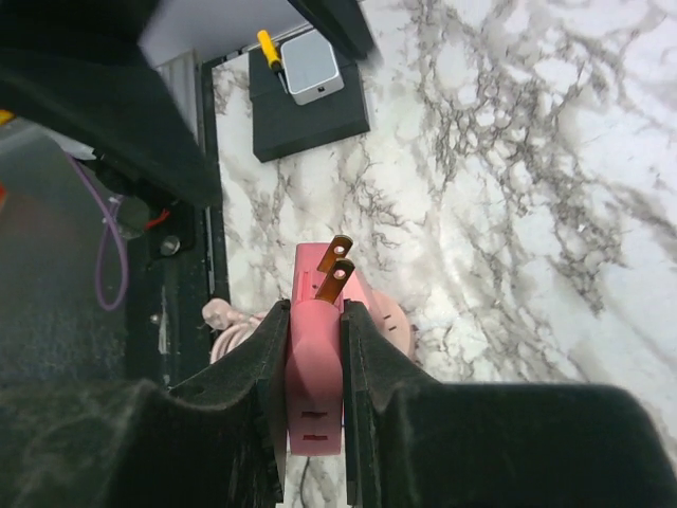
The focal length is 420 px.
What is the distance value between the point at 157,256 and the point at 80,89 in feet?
1.569

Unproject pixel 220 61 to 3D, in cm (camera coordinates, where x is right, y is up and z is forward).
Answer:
(-21.0, 33.8, 71.4)

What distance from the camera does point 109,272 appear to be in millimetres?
592

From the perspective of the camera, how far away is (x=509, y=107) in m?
0.492

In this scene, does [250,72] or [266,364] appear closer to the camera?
[266,364]

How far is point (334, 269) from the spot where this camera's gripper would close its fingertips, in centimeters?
2.6

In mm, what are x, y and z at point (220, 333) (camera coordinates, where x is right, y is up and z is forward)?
(-148, -94, 506)

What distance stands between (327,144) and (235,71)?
0.247m

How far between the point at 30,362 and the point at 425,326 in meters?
0.550

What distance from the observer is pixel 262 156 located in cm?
56.7

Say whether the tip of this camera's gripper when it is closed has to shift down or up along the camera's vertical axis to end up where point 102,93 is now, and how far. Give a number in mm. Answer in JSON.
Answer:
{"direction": "up", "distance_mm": 74}

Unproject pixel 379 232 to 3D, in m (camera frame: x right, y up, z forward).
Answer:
(0.044, 0.029, 0.484)

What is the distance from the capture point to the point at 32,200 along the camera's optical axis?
27.99 inches

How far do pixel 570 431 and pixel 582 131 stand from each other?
1.679 feet

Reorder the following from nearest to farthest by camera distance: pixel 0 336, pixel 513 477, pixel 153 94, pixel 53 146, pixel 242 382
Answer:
pixel 513 477 → pixel 242 382 → pixel 153 94 → pixel 0 336 → pixel 53 146

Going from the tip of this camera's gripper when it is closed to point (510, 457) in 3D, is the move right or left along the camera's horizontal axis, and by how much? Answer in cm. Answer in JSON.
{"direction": "right", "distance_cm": 1.8}

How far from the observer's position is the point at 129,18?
15.7cm

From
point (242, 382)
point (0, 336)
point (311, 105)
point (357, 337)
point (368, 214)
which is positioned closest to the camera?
point (242, 382)

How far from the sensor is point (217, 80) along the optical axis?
0.680 m

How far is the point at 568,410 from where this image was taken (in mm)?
33

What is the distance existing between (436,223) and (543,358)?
0.575ft

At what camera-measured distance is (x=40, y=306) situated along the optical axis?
2.001ft

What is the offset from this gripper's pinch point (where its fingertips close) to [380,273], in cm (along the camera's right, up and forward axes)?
(4.9, 0.1, 31.6)

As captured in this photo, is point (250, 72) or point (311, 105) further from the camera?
point (250, 72)

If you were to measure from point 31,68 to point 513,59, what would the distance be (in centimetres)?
53.4

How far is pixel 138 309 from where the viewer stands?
21.69 inches

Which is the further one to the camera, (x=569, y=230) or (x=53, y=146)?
(x=53, y=146)
